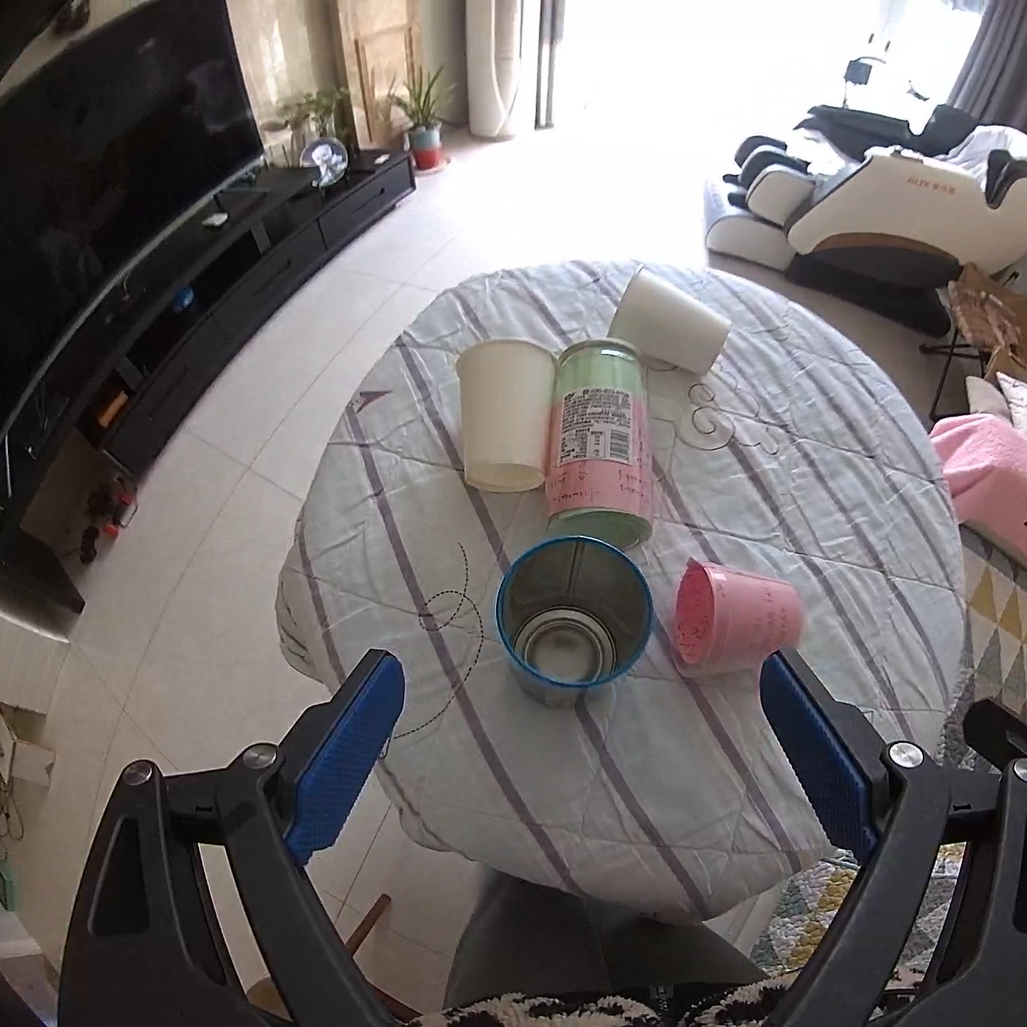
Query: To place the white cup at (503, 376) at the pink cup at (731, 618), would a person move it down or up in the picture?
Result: down
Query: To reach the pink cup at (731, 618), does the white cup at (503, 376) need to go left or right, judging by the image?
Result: right
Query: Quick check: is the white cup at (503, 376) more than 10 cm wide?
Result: no
